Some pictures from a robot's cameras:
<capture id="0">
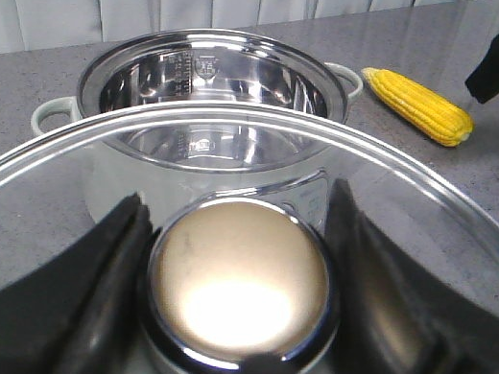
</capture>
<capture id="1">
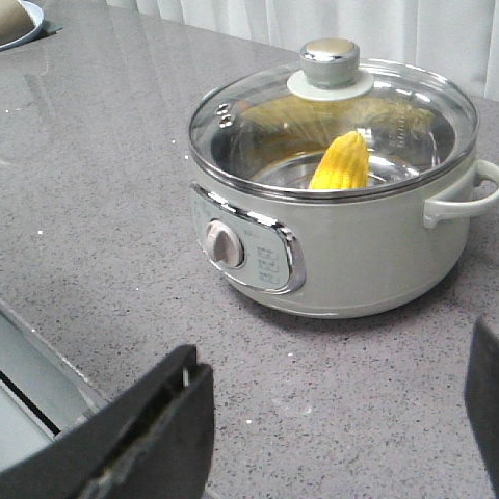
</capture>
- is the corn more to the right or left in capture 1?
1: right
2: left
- 1: right
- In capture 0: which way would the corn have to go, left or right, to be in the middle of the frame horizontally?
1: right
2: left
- 2: left
